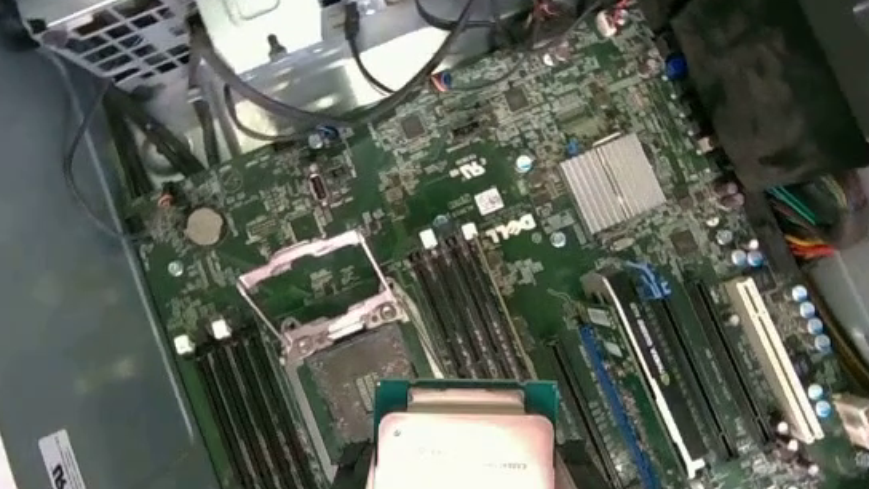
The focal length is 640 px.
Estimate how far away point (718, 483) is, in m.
0.321
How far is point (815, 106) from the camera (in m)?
0.243
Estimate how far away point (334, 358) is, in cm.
32.9
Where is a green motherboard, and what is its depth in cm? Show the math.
Pixel: (543, 216)
Edges: (209, 450), (761, 242)
Size in the image = sqrt((761 - 209)^2 + (450 - 242)^2) = 590 px
Actual size: about 30.4 cm
Depth = focal length * actual size / size in the image = 640 * 30.4 / 590 = 33.0 cm
